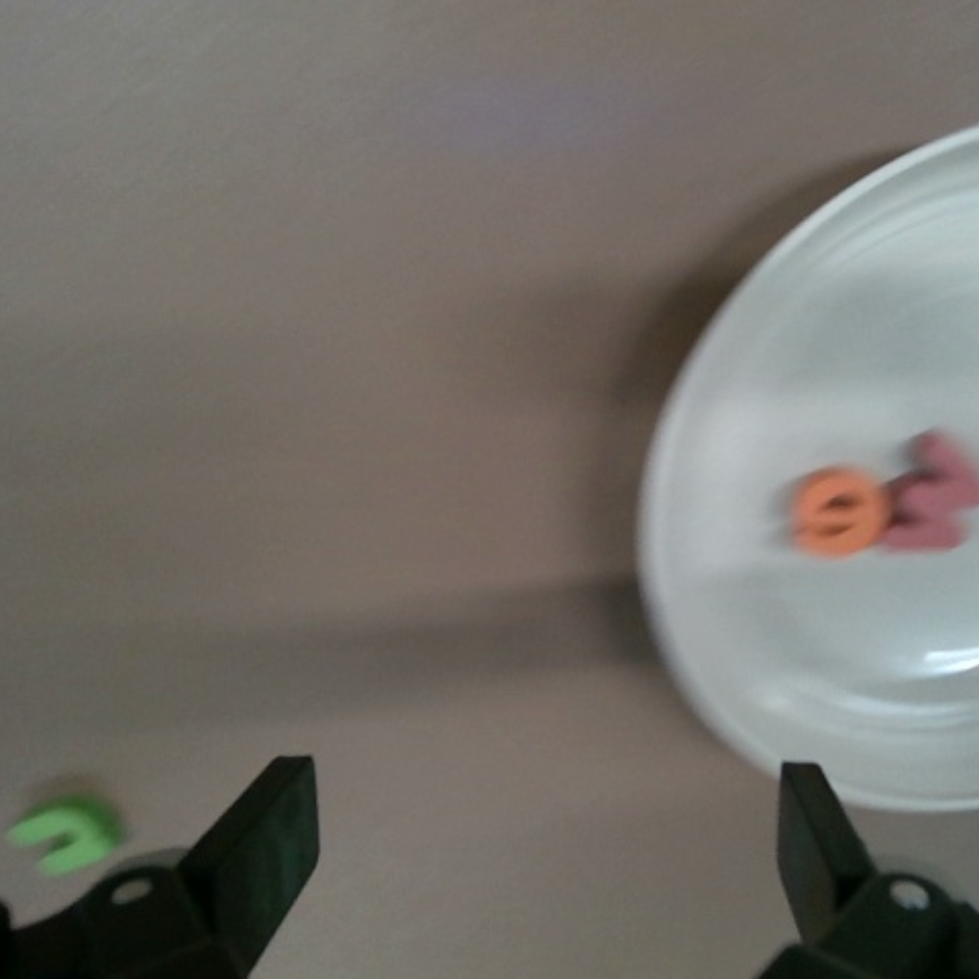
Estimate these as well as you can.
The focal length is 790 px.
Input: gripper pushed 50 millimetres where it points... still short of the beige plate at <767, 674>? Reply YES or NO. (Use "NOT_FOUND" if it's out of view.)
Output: YES
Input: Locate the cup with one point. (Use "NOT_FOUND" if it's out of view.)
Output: NOT_FOUND
